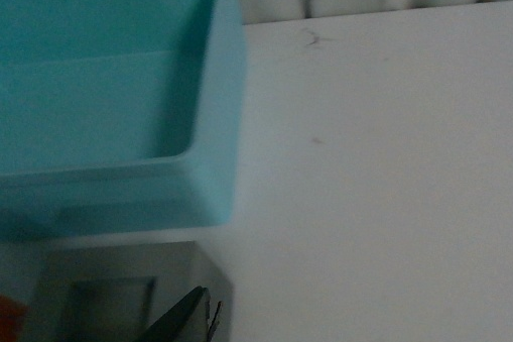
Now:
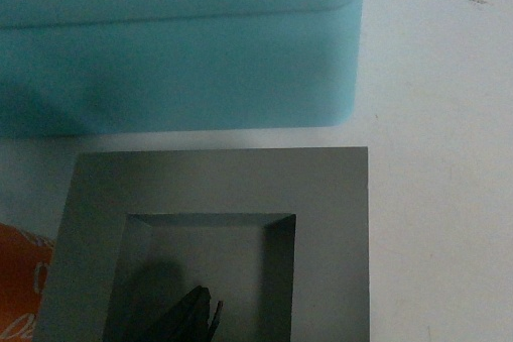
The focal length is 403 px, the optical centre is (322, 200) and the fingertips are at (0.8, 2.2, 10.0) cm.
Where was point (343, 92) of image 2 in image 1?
[214, 207]
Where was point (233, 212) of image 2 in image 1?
[127, 277]
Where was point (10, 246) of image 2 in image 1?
[2, 306]
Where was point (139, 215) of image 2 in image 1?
[77, 282]
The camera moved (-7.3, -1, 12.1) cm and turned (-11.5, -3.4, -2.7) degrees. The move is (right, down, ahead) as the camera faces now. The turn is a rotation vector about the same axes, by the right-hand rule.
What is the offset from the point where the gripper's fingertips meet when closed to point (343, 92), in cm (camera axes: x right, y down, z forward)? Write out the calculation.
Match in image 1: (214, 207)
Lens distortion: small
Without the rotation = (214, 207) rotated by (11.5, 3.4, 2.7) degrees = (239, 121)
Disparity in x = 239 - 343 = -104 px
Pixels from centre = 239 - 322 = -83 px
Depth = (focal length * move right - pixels from centre * move ahead) / disparity = (403 * (-7.3) - (-83) * 12.1) / (-104) = (-2941.9 - (-1004.3)) / (-104) = -1937.6 / (-104) = 18.6 cm
Right of the camera = (x - centre x) * depth / focal length = (343 - 322) * 18.6 / 403 = 1.0 cm
Down from the camera = (y - centre y) * depth / focal length = (92 - 200) * 18.6 / 403 = -5.0 cm
Offset = (right, down, depth) - fingertips = (1.0, -5.0, 18.6) - (0.8, 2.2, 10.0) = (0.2, -7.2, 8.6) cm
Between the fingers? no
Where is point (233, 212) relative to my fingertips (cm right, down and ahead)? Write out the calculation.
Match in image 1: (127, 277)
Lens distortion: small
Without the rotation = (127, 277) rotated by (11.5, 3.4, 2.7) degrees = (157, 186)
Disparity in x = 157 - 233 = -76 px
Pixels from centre = 157 - 322 = -165 px
Depth = (focal length * move right - pixels from centre * move ahead) / disparity = (403 * (-7.3) - (-165) * 12.1) / (-76) = (-2941.9 - (-1996.5)) / (-76) = -945.4 / (-76) = 12.4 cm
Right of the camera = (x - centre x) * depth / focal length = (233 - 322) * 12.4 / 403 = -2.7 cm
Down from the camera = (y - centre y) * depth / focal length = (212 - 200) * 12.4 / 403 = 0.4 cm
Offset = (right, down, depth) - fingertips = (-2.7, 0.4, 12.4) - (0.8, 2.2, 10.0) = (-3.5, -1.8, 2.4) cm
Between the fingers? no
